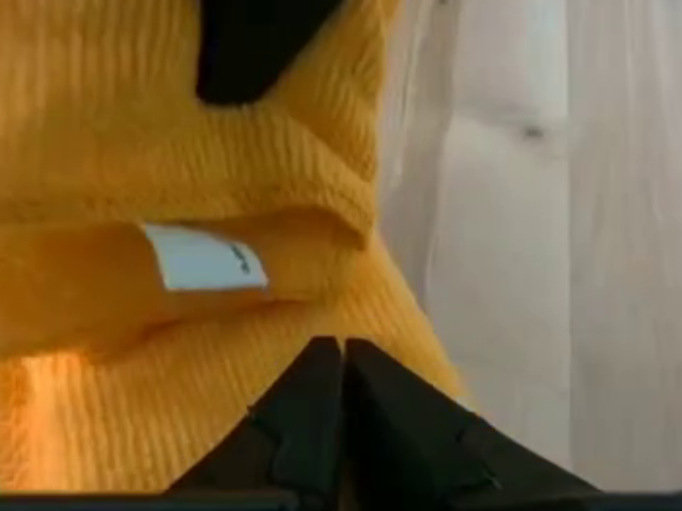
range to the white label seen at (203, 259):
0.10 meters
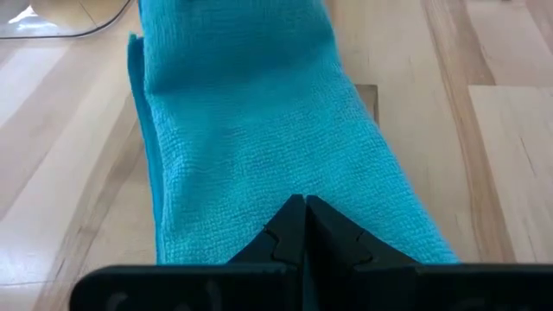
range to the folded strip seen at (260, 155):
0.12 meters
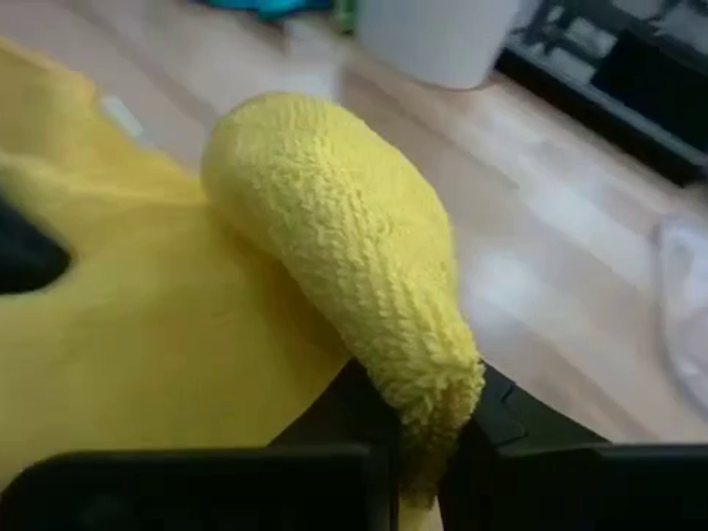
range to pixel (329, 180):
0.09 meters
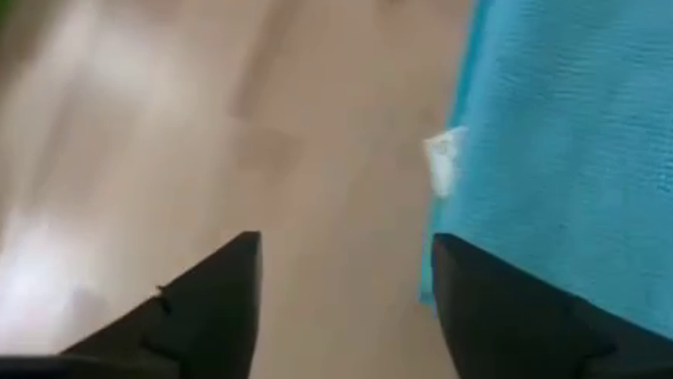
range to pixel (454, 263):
0.09 meters
